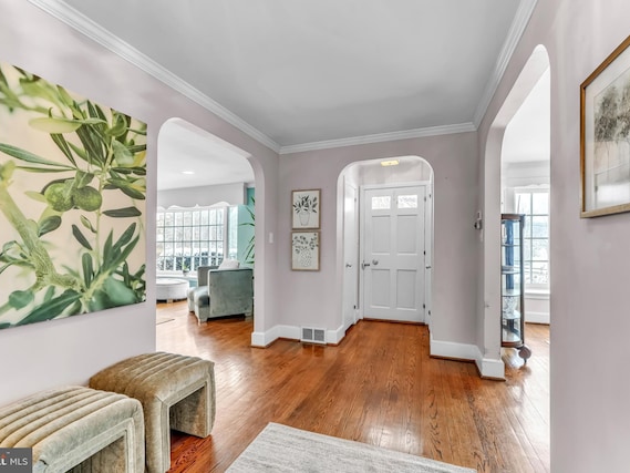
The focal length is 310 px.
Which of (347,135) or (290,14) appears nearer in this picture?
(290,14)

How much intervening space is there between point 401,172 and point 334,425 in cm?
377

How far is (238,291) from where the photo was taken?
509cm

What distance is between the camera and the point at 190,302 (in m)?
5.39

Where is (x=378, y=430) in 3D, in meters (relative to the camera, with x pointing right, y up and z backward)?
(0.42, -1.29, -2.05)

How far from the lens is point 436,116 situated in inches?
122

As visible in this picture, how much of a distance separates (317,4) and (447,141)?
2238 mm

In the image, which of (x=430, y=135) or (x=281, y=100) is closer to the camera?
(x=281, y=100)

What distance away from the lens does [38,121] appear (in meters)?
1.52

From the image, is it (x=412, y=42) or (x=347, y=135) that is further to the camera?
(x=347, y=135)

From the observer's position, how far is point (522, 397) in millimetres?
2531

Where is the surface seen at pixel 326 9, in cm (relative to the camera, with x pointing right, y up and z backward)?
(6, 124, -168)

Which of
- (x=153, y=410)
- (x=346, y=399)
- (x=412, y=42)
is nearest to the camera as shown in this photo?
(x=153, y=410)

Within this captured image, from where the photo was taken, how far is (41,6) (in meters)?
1.54

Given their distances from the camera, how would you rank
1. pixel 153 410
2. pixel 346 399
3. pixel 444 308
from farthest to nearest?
pixel 444 308 > pixel 346 399 > pixel 153 410

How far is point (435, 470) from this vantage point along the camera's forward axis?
169 centimetres

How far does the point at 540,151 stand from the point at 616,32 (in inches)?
164

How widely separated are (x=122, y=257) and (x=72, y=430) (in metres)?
1.01

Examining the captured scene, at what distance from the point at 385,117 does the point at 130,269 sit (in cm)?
265

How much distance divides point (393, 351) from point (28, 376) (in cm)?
317

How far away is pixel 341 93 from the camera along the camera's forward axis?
2.62 meters

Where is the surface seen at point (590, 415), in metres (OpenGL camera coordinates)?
(0.96, -0.63, -1.08)

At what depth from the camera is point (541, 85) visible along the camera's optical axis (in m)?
2.65
